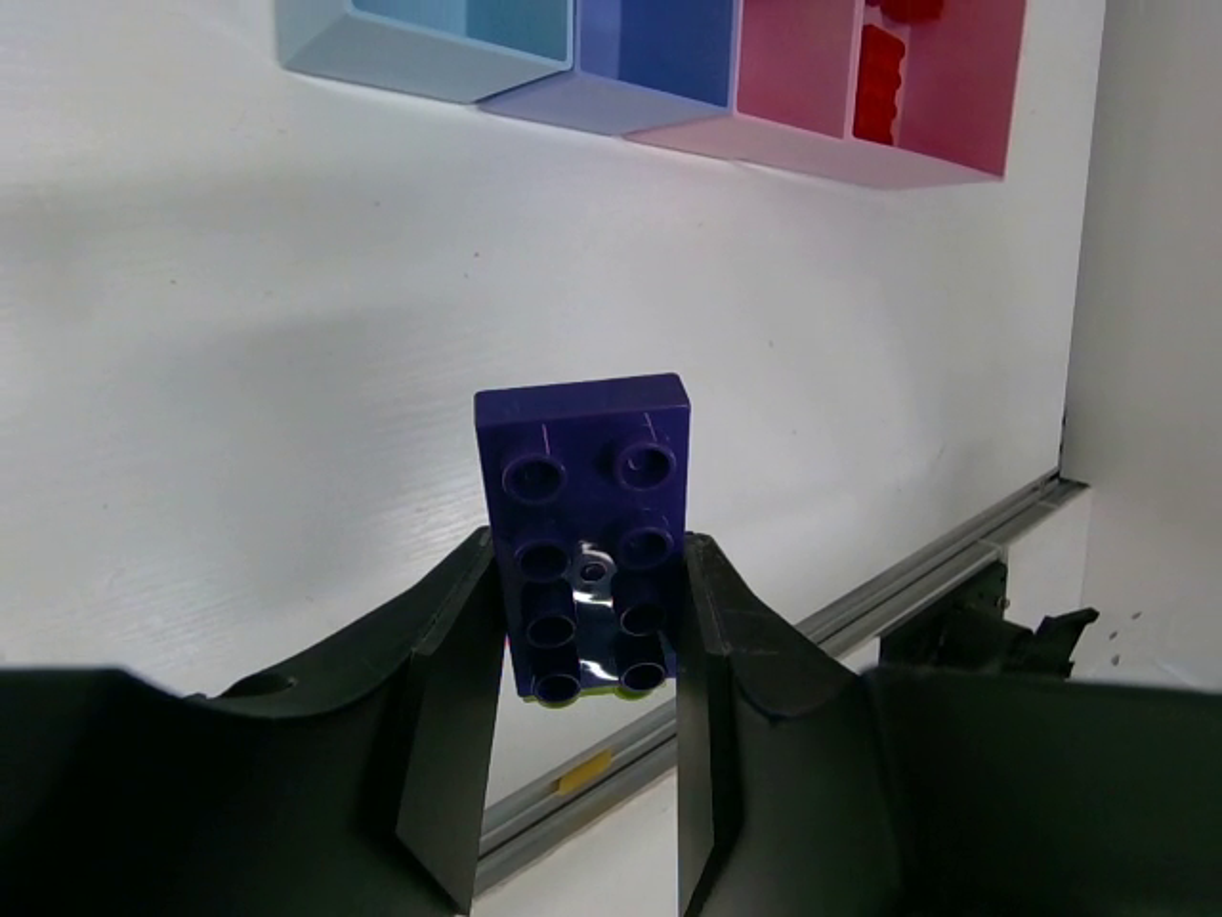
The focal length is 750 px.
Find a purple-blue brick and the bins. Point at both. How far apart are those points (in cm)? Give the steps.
Purple-blue brick: at (583, 516), depth ≈ 11.8 cm
Bins: at (430, 39), depth ≈ 21.6 cm
Gap across the image ≈ 14.0 cm
Depth gap = 21.6 − 11.8 = 9.8 cm
Distance = √(gap across the image² + depth gap²) = √(14.0² + 9.8²) = 17.1 cm
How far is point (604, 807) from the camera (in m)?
0.42
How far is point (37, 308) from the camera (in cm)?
22.6
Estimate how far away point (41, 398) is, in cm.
23.1
